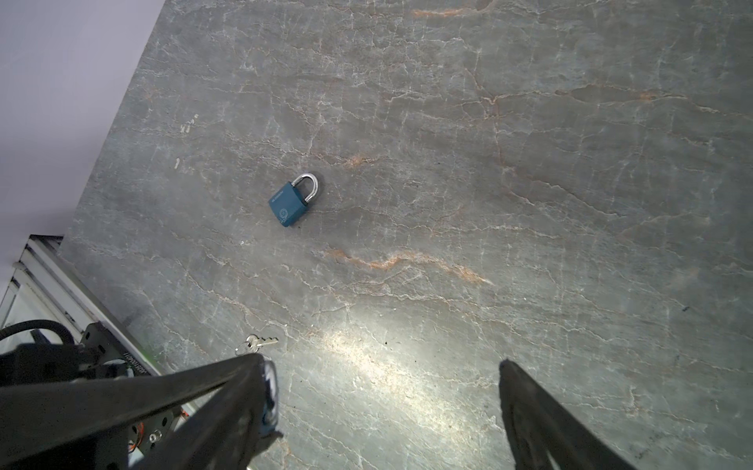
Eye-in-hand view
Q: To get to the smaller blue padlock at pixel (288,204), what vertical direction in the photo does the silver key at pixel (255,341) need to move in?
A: up
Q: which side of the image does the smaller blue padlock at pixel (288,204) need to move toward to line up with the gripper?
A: right
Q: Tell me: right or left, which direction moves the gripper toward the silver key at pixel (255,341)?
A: left
